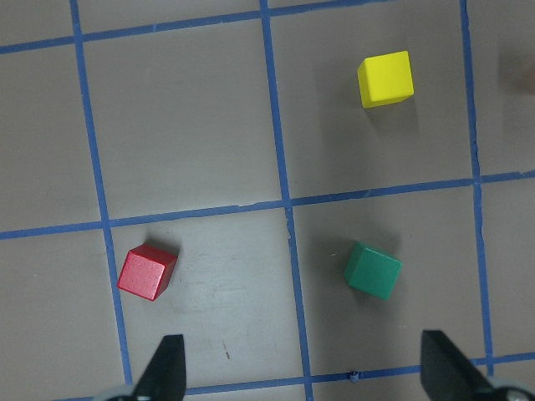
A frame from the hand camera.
<question>570 mm forward along the gripper axis — would that still leave it short of the red block at (147, 267)?
a. Yes
b. No</question>
<answer>b</answer>
<question>Which way is the red block at (147, 267) from the fingertips, left or right, and how far?
a. 158 mm left
b. 158 mm right</question>
<answer>a</answer>
